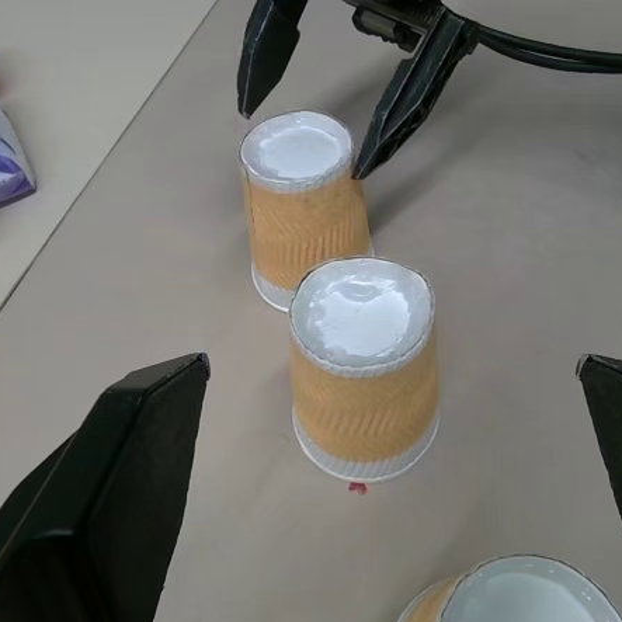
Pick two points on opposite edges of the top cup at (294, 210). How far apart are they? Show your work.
Real size ≈ 5.7 cm
Edges: (249, 215), (363, 203)
Apparent size = √((363 - 249)² + (215 - 203)²) = 115 px
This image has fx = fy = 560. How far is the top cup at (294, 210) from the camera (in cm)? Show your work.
Depth = focal length · real size / apparent size = 560 · 5.7 / 115 = 27.8 cm
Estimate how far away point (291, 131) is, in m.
0.264
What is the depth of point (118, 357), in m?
0.293
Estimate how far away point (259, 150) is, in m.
0.260
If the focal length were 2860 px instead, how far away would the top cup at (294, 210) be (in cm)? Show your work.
Depth = focal length · real size / apparent size = 2860 · 5.7 / 115 = 141.8 cm
